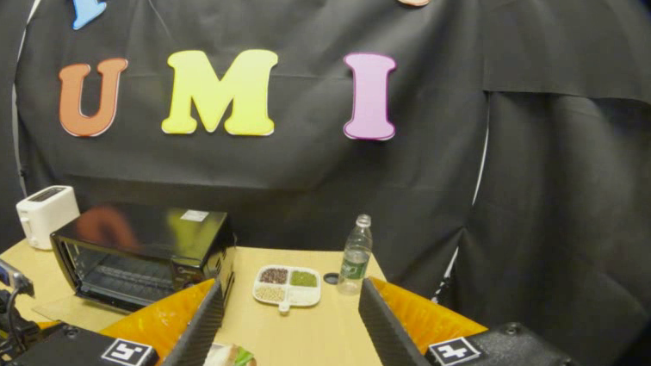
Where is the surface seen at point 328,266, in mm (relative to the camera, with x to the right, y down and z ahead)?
(13, 255, 712)

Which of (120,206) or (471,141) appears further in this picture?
(471,141)

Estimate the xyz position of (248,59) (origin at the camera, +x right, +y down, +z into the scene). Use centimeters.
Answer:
(-21.9, -42.0, 72.4)

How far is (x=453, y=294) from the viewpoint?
0.94 metres

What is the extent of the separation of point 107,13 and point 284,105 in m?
0.78

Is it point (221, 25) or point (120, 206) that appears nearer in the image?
point (120, 206)

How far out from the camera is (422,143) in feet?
2.79

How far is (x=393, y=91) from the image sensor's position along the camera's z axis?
0.80 m

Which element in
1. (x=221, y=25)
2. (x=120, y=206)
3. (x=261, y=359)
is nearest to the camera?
(x=261, y=359)

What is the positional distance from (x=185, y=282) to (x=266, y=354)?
0.21 m

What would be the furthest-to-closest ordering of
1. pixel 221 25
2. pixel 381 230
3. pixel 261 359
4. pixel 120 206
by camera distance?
pixel 381 230 > pixel 221 25 > pixel 120 206 > pixel 261 359

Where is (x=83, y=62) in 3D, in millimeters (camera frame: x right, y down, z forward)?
(-814, -481, 579)

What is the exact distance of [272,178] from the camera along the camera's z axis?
32.46 inches

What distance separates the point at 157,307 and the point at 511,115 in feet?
3.19

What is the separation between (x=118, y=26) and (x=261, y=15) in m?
0.50

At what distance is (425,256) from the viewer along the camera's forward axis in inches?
38.14

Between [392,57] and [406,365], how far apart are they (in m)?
0.88

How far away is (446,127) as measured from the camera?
84.9 centimetres

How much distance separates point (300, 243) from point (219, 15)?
0.89 meters

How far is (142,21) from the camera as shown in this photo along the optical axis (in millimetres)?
601

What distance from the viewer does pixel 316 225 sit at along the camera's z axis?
0.88 m

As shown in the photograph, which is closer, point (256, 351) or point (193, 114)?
point (256, 351)

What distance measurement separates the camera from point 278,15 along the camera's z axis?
69.4 cm
